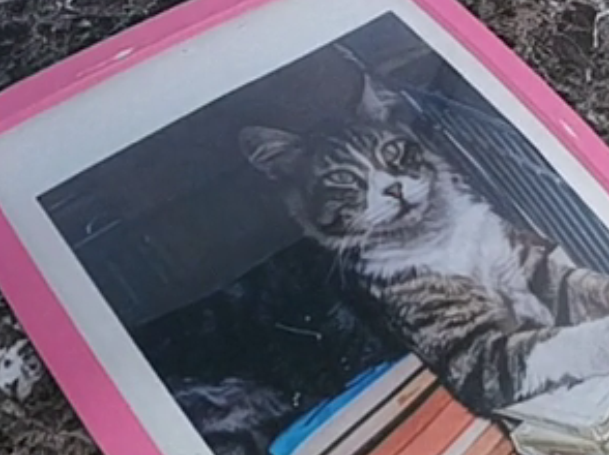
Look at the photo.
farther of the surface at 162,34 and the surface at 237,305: the surface at 162,34
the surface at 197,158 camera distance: 36.1 cm
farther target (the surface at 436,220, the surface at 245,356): the surface at 436,220
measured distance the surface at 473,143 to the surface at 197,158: 15.9 cm
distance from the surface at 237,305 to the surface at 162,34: 16.7 cm
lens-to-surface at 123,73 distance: 37.2 cm
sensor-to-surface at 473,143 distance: 40.3 cm
